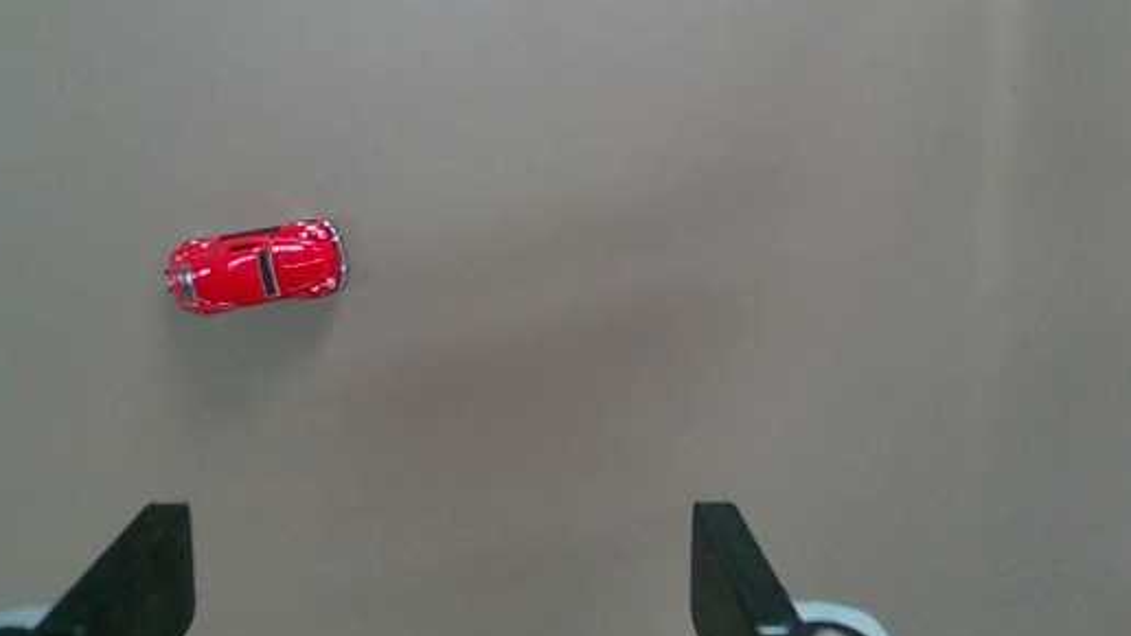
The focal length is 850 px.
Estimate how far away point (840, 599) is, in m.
0.576
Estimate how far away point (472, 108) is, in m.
0.525
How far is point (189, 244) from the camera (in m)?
0.521
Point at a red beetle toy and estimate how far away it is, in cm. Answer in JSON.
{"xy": [244, 268], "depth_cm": 49.8}
